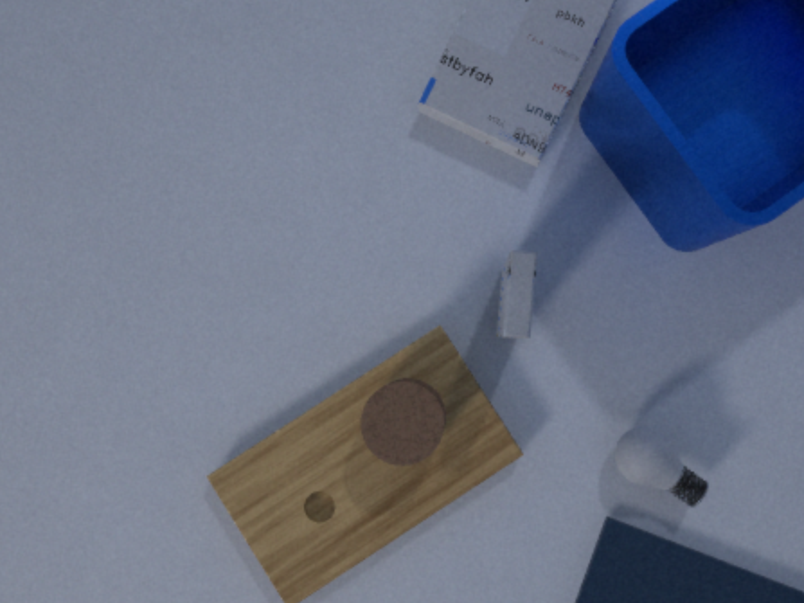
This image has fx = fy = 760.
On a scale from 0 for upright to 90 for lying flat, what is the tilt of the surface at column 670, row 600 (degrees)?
90°.
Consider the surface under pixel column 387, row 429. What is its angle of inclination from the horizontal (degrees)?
0°.
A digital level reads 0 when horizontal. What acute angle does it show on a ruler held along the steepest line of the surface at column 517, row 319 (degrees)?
1°.
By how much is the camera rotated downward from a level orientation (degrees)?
84°.
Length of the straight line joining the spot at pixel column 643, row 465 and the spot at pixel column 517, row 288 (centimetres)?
9.1 cm.
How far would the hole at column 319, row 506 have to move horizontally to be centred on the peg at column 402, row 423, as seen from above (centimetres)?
4.8 cm.
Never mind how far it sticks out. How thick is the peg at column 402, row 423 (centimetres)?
3.0 cm.
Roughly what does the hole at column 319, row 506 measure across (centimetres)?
1.2 cm.
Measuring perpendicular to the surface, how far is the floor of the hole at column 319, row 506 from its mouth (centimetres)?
0.4 cm.
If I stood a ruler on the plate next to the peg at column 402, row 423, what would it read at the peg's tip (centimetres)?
2.3 cm.
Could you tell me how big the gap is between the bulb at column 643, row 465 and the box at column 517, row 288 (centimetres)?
5.5 cm.
